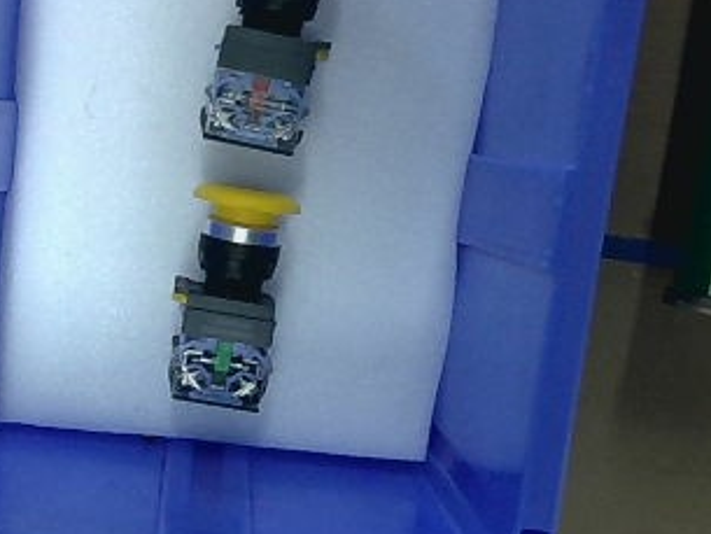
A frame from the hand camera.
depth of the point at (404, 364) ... 40.8cm.
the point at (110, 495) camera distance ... 35.9cm.
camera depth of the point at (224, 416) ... 40.3cm.
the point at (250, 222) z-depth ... 37.9cm.
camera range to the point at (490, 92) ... 39.3cm.
